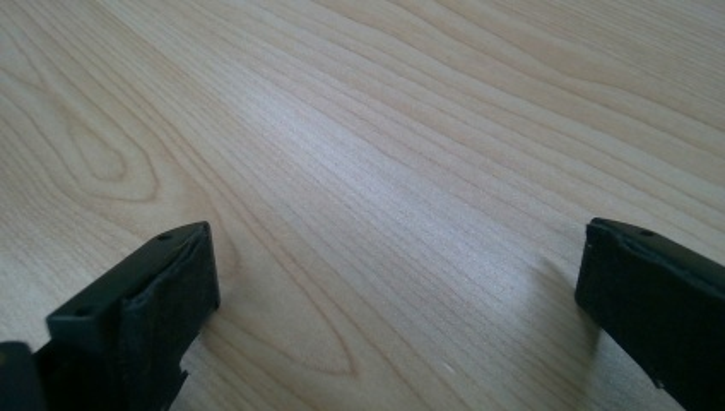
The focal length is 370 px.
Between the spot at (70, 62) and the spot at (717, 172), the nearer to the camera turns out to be the spot at (717, 172).
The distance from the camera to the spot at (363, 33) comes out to 14 centimetres.
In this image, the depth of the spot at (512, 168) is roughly 11 centimetres.
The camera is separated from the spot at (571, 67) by 13 centimetres.
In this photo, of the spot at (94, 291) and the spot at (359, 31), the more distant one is the spot at (359, 31).
